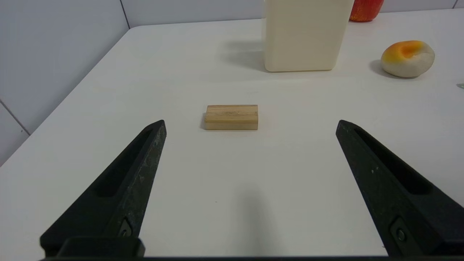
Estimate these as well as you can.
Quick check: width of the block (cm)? About 3.1 cm.
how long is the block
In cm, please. around 6.4 cm
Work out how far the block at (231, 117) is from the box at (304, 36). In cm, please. I'd say 16.4 cm.
